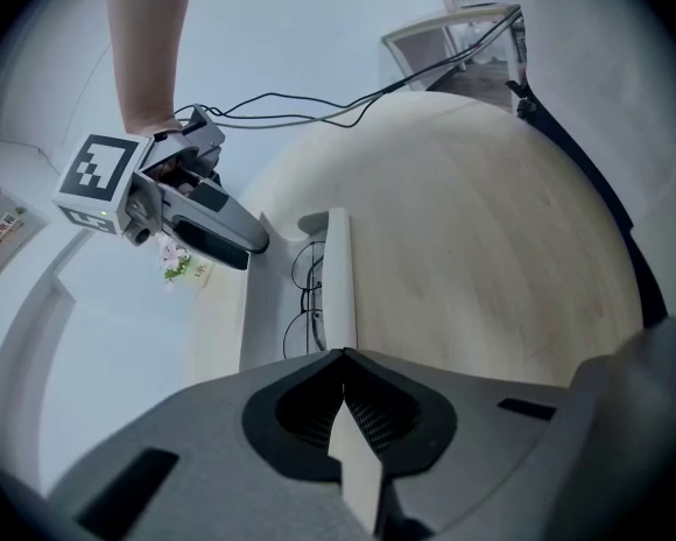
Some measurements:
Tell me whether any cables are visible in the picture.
Yes, there are cables.
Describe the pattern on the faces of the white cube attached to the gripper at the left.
Black-and-white square marker pattern
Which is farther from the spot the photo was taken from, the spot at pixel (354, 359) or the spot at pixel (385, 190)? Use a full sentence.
Between the spot at pixel (354, 359) and the spot at pixel (385, 190), the object deeper in the scene is the spot at pixel (385, 190).
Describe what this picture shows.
A wide-angle view from a gripper shows a pale wooden table with an open white case holding thin black wire-like items, while a person's arm works a second gripper beside it.
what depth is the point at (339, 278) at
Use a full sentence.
The point at (339, 278) is at a depth of 13.9 cm.
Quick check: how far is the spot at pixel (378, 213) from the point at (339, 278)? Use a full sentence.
The distance of the spot at pixel (378, 213) from the point at (339, 278) is about 6.8 cm.
